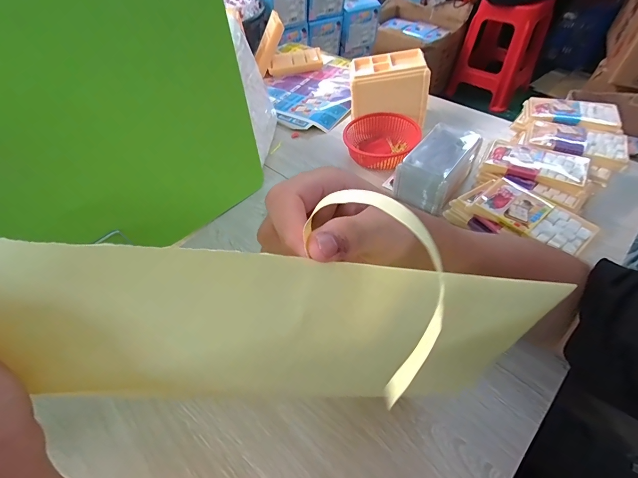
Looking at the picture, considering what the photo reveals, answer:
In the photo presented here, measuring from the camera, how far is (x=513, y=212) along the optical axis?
0.41 meters

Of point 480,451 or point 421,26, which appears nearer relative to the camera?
point 480,451

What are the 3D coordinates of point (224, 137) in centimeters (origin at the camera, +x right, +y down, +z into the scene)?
(-16.1, -17.3, 54.5)

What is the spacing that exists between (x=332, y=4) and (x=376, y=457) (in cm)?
133.1

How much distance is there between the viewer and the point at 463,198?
0.46 meters

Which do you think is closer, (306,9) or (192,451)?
(192,451)

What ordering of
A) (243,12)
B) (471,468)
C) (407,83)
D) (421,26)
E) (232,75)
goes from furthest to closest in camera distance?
(421,26), (243,12), (407,83), (232,75), (471,468)

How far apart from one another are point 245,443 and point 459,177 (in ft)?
1.76

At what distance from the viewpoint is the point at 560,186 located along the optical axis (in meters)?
0.45

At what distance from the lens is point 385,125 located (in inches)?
25.26

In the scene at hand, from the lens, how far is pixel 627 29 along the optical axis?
4.542 ft

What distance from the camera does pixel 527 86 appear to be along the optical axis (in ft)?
6.95

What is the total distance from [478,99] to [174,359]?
256.8 cm

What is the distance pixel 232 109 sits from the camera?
503mm

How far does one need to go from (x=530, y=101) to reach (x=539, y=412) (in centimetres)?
51.7

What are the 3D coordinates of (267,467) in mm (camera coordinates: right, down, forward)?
(-52, 232, 320)

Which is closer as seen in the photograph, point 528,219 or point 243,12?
point 528,219

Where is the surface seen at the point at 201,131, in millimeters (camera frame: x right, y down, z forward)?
(-202, -185, 550)

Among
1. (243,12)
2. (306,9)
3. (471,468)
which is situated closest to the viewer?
(471,468)

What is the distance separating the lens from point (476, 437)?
0.32m

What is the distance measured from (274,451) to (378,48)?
2374mm

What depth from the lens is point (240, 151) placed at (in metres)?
0.56

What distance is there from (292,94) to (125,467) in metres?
0.75
